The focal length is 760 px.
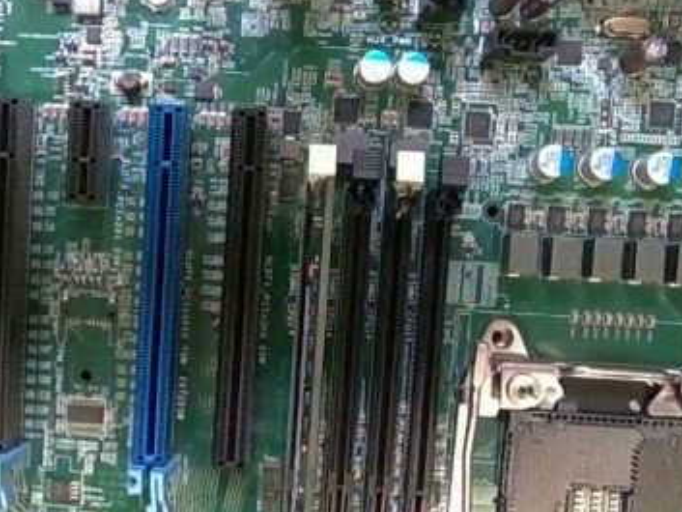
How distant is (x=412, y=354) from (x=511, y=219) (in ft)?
0.140

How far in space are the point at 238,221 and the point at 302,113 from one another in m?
0.033

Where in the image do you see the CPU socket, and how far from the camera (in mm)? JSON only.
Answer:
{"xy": [599, 511], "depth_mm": 202}

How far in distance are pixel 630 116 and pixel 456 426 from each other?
90mm

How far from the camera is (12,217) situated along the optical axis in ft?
0.603

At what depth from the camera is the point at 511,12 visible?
0.201m

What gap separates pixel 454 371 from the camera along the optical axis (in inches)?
7.88

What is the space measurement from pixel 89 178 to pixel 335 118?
2.51 inches

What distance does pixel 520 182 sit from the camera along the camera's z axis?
203 mm

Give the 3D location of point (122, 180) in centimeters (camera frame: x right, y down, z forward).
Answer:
(-5.7, -2.0, 19.5)

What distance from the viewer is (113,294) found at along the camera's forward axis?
194 millimetres

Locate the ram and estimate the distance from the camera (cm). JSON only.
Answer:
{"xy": [300, 354], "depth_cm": 19.6}

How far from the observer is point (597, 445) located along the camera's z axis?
0.662ft

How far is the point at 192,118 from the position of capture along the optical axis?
197mm

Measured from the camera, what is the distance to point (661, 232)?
20.6 centimetres

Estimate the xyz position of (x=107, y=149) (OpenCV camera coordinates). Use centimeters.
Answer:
(-5.9, -2.7, 18.8)
